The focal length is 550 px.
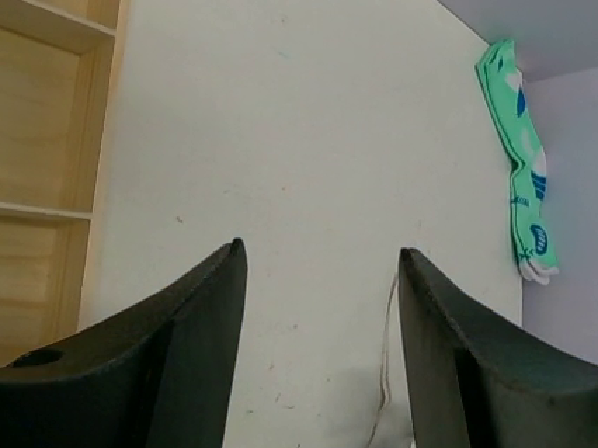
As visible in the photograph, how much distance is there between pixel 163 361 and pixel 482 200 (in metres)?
0.715

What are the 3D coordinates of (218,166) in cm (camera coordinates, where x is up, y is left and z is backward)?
(4.5, 6.3, -43.5)

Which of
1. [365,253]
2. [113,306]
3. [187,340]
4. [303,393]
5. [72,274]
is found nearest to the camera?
[187,340]

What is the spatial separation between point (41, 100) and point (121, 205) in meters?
0.082

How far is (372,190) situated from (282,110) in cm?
14.3

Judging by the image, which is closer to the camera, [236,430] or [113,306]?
[113,306]

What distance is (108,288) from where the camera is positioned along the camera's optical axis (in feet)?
1.217

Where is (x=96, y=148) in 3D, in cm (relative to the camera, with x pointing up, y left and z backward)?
(4.4, 11.6, -32.3)

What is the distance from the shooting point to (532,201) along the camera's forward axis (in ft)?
2.721

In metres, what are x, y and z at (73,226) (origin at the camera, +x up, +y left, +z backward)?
(-0.001, 0.130, -0.329)

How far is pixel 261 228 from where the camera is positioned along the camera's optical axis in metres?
0.464

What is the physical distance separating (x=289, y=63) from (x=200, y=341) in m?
0.423

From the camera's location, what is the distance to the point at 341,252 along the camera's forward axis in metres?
0.534

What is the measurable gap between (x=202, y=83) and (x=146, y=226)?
12.0 cm

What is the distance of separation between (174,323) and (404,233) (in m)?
0.534

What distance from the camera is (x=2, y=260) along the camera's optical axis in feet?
1.064

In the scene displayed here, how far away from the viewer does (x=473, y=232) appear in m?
0.723

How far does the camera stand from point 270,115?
1.557ft

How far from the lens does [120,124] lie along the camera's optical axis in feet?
1.242

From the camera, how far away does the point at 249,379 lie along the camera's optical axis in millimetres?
450

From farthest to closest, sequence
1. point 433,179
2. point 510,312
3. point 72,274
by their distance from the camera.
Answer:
point 510,312, point 433,179, point 72,274

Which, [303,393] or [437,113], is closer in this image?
[303,393]

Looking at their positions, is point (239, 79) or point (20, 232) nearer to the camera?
point (20, 232)
